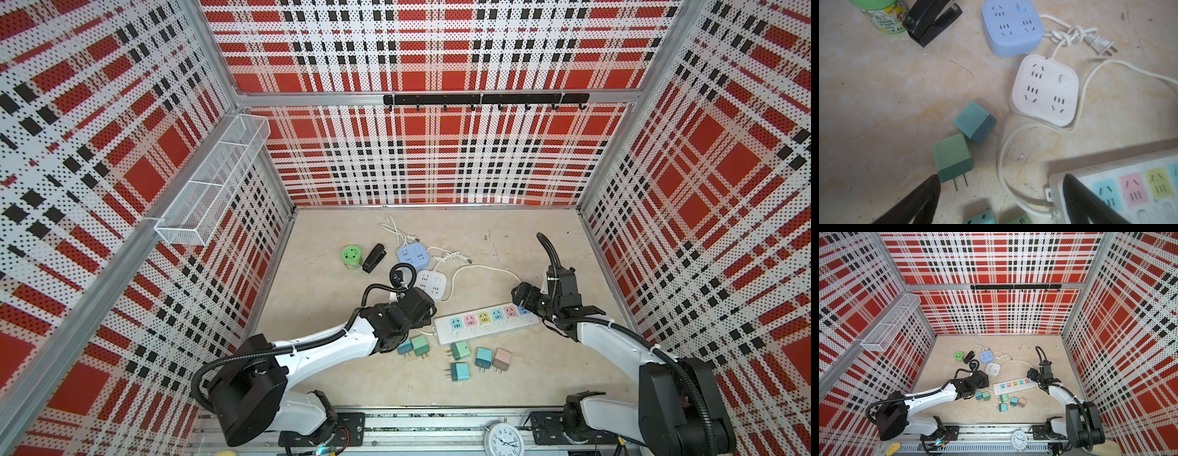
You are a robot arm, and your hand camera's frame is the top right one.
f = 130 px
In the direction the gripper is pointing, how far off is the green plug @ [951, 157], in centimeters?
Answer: 5 cm
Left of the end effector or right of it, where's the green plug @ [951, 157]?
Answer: left
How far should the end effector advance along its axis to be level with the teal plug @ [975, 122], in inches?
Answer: 3 in
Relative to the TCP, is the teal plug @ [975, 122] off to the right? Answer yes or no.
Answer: no
